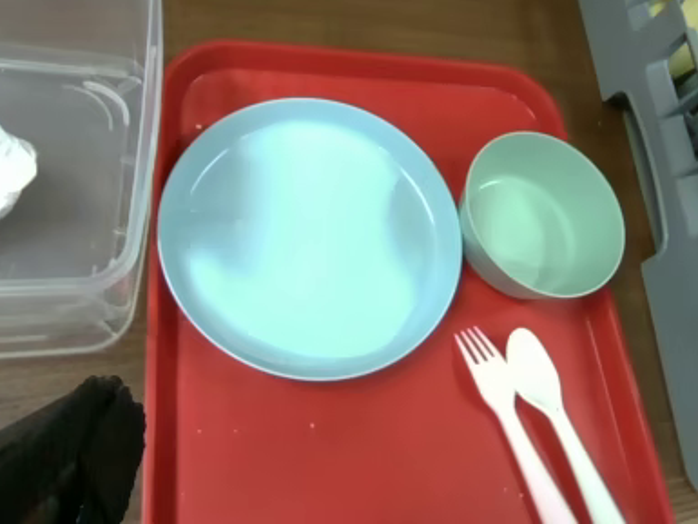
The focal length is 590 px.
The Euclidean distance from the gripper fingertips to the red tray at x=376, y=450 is 10.4 inches.
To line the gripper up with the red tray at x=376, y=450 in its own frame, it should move 1.0 inches left and 8.0 inches down.
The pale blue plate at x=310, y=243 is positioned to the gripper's left.
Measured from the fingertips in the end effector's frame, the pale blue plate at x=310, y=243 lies 2.7 inches left, 4.6 inches down and 9.9 inches forward.
